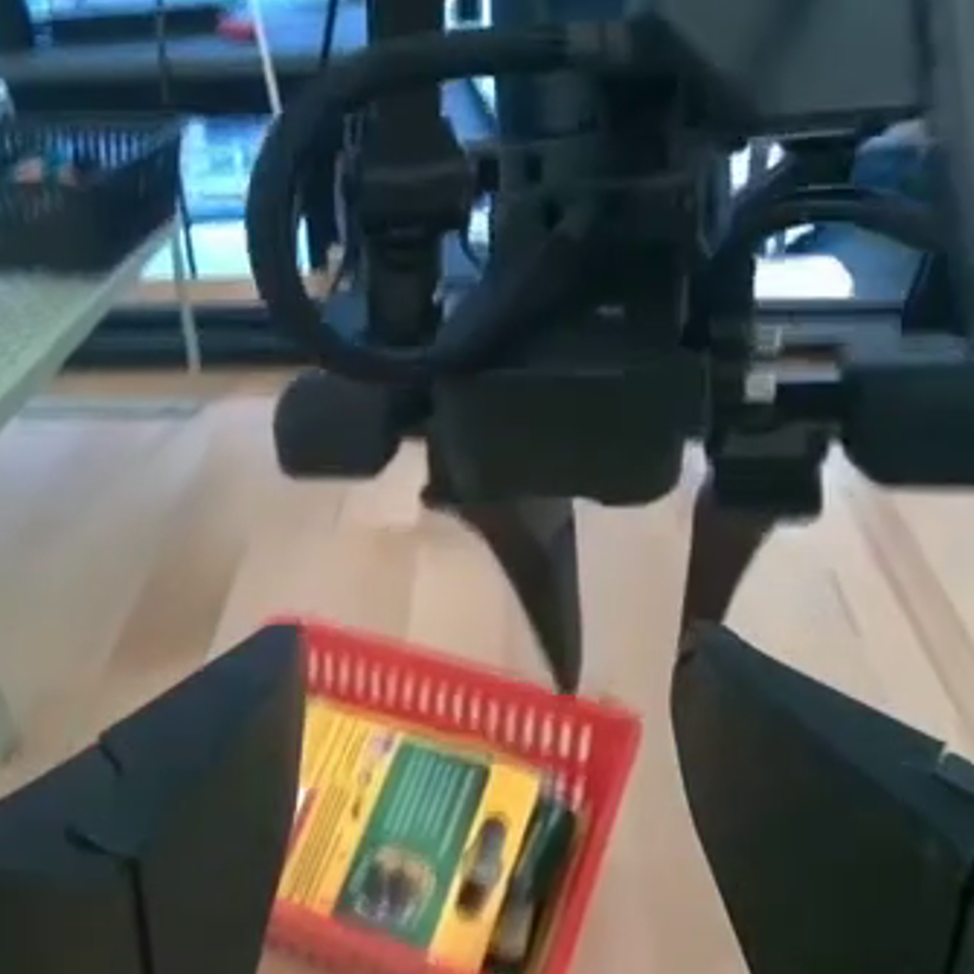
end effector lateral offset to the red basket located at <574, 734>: right by 0.053 m
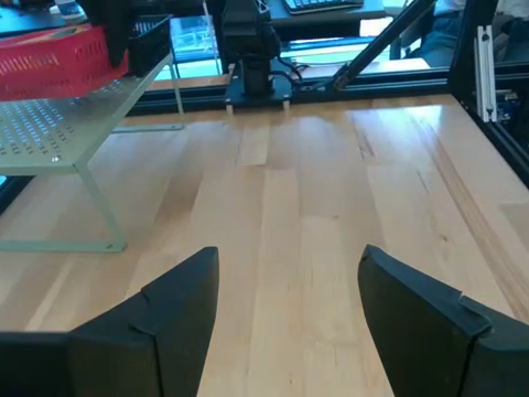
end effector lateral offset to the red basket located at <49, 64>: left by 0.218 m
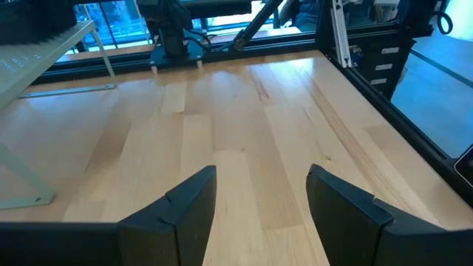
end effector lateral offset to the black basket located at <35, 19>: left by 0.309 m
